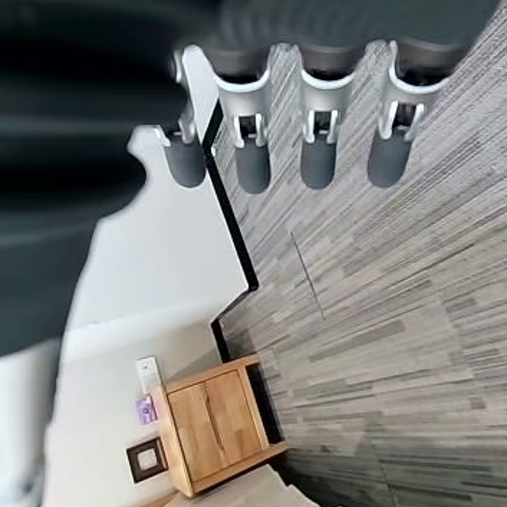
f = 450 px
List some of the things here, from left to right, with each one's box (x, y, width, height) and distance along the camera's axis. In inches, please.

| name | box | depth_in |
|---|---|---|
| black picture frame | [126, 438, 42, 45] | 64.9 |
| wooden nightstand | [152, 355, 135, 142] | 60.3 |

